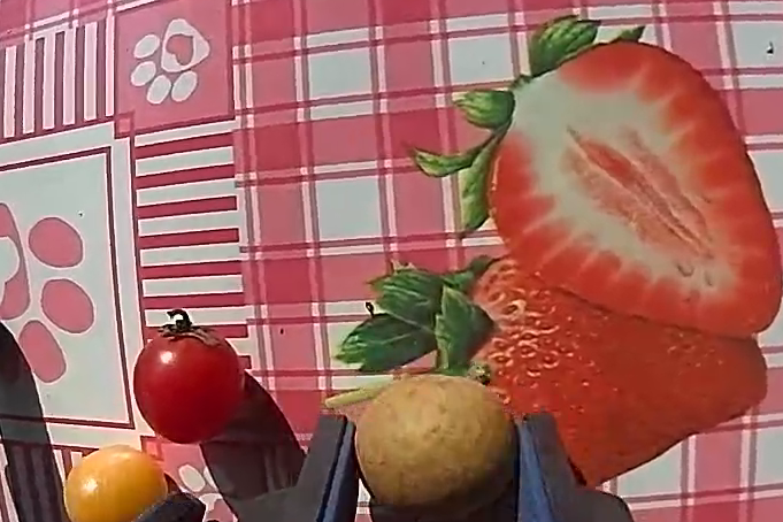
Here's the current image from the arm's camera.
- Would the red cherry tomato located at [190, 375] have to move rightward in the picture to reach its centre?
- yes
- Wedging a spacer between the brown round fruit located at [432, 442] and the red cherry tomato located at [190, 375], should it be placed just left or right of the brown round fruit located at [432, 442] in the image?
- left
